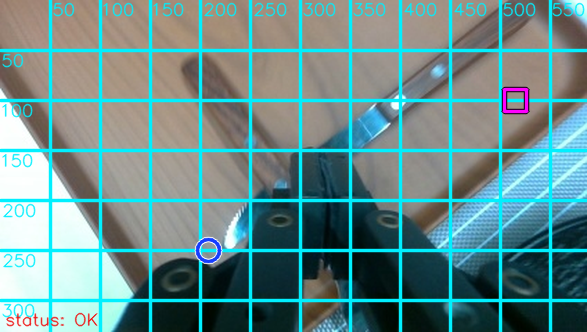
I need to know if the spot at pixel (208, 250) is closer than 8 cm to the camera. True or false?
false
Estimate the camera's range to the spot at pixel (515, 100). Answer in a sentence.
Its depth is about 16.0 cm.
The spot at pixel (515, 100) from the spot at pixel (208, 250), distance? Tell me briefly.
About 18.2 cm.
